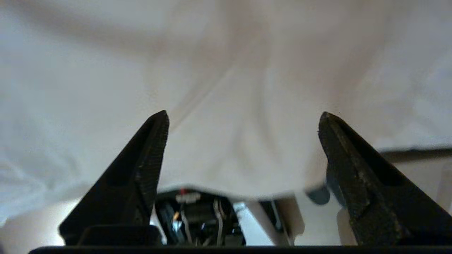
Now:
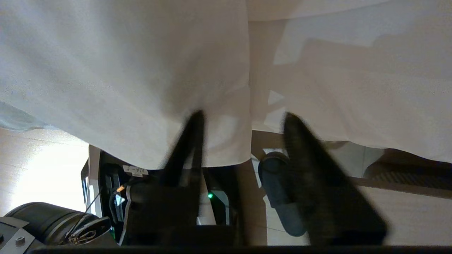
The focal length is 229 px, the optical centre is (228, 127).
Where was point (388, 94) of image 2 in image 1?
[387, 126]
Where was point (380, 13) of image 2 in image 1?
[376, 98]
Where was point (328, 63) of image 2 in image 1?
[356, 120]
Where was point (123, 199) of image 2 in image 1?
[179, 223]
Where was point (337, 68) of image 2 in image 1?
[360, 121]
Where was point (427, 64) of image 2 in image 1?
[401, 112]
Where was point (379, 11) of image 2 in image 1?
[376, 97]
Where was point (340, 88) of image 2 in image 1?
[363, 128]
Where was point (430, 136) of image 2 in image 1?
[410, 139]
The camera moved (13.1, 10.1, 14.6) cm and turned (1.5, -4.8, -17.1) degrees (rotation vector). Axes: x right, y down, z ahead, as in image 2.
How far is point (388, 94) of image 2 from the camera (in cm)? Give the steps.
Match in image 1: (387, 126)
Lens distortion: small
Without the rotation = (387, 126) rotated by (-1.5, 4.8, 17.1) degrees = (409, 185)
Parallax in y = 185 − 94 = 91 px
Pixels from centre = 185 − 127 = 58 px
Depth = (focal length × move down − pixels from centre × move ahead) / parallax = (229 × 10.1 − 58 × 14.6) / 91 = (2312.9 − 846.8) / 91 = 1466.1 / 91 = 16.1 cm
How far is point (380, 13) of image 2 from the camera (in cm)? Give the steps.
Match in image 1: (376, 98)
Lens distortion: small
Without the rotation = (376, 98) rotated by (-1.5, 4.8, 17.1) degrees = (406, 153)
Parallax in y = 153 − 13 = 140 px
Pixels from centre = 153 − 127 = 26 px
Depth = (focal length × move down − pixels from centre × move ahead) / parallax = (229 × 10.1 − 26 × 14.6) / 140 = (2312.9 − 379.6) / 140 = 1933.3 / 140 = 13.8 cm
